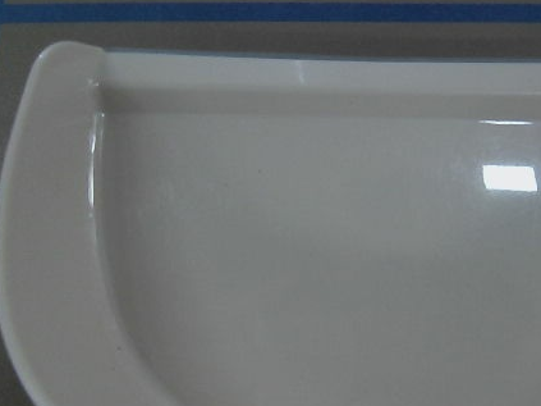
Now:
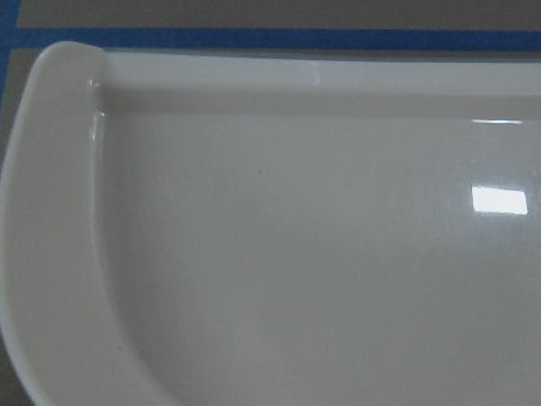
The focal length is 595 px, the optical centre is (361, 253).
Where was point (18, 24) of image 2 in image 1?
[5, 1]
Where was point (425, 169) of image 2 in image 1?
[407, 132]
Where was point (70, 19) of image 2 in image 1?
out of view
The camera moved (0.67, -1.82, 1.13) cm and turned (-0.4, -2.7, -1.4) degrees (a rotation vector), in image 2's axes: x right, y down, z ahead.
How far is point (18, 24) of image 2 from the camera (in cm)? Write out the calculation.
In image 1: (5, 1)
Lens distortion: small
Without the rotation = (5, 1) rotated by (0.4, 2.7, 1.4) degrees = (47, -5)
Parallax in x = 47 - 18 = 29 px
Pixels from centre = 47 - 361 = -314 px
Depth = (focal length * move right - pixels from centre * move ahead) / parallax = (595 * 0.67 - (-314) * 1.13) / 29 = (398.65 - (-354.82)) / 29 = 753.47 / 29 = 26.0 cm
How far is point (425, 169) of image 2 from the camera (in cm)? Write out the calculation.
In image 1: (407, 132)
Lens distortion: small
Without the rotation = (407, 132) rotated by (0.4, 2.7, 1.4) degrees = (438, 129)
Parallax in y = 129 - 169 = -40 px
Pixels from centre = 129 - 253 = -124 px
Depth = (focal length * move down - pixels from centre * move ahead) / parallax = (595 * (-1.82) - (-124) * 1.13) / (-40) = (-1082.9 - (-140.12)) / (-40) = -942.78 / (-40) = 23.6 cm
